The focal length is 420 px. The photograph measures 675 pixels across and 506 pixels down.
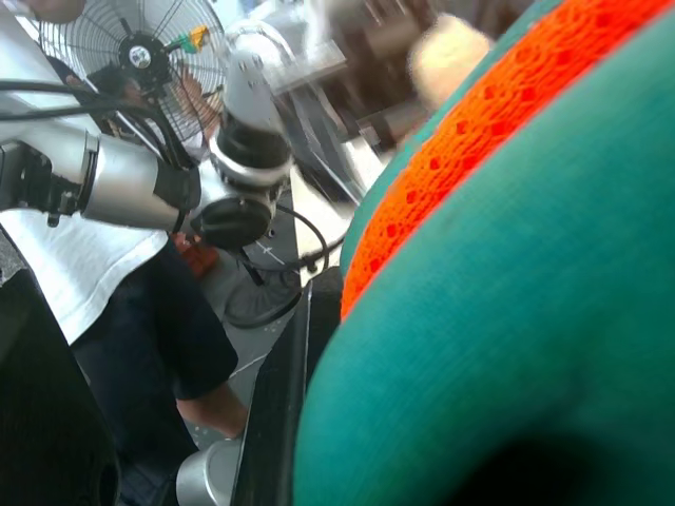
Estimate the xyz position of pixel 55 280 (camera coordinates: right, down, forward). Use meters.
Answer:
(-0.352, 0.036, 0.523)

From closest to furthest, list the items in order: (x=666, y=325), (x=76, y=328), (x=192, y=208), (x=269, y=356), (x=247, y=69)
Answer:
(x=666, y=325) → (x=269, y=356) → (x=247, y=69) → (x=192, y=208) → (x=76, y=328)

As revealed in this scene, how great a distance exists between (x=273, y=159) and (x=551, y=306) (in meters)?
0.26

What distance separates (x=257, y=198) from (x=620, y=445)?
0.937 feet

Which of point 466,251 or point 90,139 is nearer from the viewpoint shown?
point 466,251

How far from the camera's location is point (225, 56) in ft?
0.78

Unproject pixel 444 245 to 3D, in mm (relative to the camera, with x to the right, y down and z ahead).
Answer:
(14, -1, 53)

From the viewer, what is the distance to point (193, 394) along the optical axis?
80.1cm

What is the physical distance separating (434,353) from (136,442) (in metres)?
0.63

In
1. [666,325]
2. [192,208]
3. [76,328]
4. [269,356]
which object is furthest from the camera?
[76,328]

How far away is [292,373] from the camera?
0.07 meters

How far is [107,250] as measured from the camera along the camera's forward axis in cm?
57.4

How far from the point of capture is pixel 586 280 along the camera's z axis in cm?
4.8

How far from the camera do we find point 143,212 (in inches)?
12.09

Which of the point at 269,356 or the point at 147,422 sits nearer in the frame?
the point at 269,356

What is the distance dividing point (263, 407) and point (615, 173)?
5.7 cm

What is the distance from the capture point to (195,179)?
0.32m

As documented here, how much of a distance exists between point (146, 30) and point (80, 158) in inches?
33.07

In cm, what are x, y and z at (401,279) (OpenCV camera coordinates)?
(0.9, 0.4, 5.6)

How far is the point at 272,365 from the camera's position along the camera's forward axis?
70 millimetres

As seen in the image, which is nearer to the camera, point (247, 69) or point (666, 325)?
point (666, 325)

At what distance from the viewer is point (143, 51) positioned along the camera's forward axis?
929 millimetres

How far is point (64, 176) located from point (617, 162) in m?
0.31
